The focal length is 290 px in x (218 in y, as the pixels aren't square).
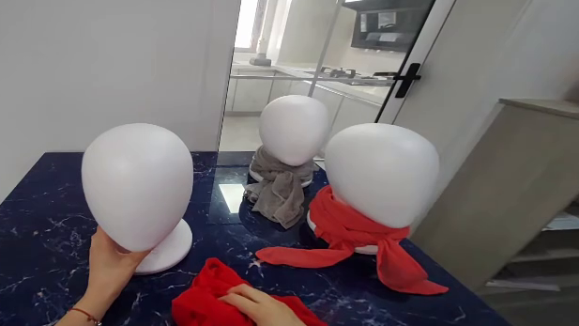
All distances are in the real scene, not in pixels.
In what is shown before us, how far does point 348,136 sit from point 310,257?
0.274 metres

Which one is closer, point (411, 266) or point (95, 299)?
point (95, 299)

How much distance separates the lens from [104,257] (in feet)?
1.221

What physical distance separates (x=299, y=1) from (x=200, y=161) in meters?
2.862

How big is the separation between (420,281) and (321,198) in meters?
0.205

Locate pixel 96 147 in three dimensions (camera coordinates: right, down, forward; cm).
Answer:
(-24.8, -2.3, 33.1)

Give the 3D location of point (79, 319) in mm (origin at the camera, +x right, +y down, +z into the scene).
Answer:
(-240, 246, 312)

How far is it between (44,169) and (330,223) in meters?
0.694

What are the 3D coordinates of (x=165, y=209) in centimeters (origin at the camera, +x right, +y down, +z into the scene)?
(-15.6, 8.2, 35.9)

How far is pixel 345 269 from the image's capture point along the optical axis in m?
0.576

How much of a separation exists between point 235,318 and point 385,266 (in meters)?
0.276

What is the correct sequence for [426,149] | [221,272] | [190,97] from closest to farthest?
[221,272], [426,149], [190,97]

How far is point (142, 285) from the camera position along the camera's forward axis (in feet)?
1.390

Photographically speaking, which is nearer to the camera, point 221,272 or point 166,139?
point 166,139

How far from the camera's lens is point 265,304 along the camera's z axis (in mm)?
392

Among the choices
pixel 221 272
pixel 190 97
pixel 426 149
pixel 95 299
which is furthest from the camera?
pixel 190 97

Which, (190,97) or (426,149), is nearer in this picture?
(426,149)

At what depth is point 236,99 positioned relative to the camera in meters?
3.196

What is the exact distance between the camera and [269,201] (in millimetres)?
672

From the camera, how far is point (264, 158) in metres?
0.750

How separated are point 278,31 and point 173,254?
3269 millimetres

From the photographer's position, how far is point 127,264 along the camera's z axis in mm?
377

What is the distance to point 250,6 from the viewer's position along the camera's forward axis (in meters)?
3.102
